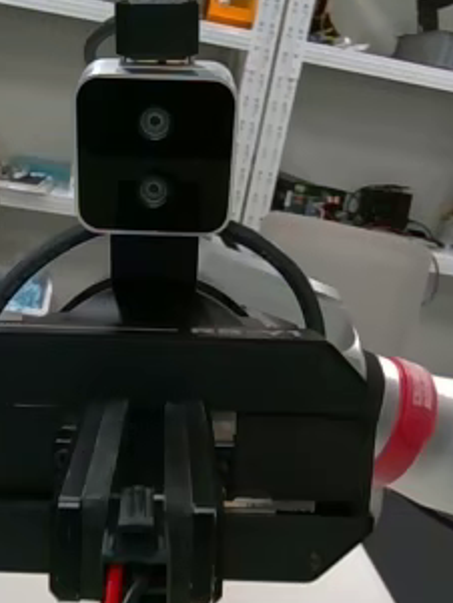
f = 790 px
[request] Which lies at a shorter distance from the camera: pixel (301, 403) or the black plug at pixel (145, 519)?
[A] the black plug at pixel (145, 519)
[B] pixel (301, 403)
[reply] A
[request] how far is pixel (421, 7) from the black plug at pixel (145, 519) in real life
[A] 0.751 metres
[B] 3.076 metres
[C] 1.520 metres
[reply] B
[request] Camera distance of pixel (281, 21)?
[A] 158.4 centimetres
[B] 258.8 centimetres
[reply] B
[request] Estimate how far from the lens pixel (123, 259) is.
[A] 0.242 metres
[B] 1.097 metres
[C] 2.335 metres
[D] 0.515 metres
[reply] A
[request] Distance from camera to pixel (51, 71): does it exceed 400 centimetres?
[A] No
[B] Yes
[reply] A
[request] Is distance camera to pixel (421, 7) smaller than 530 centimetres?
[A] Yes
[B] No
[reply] A
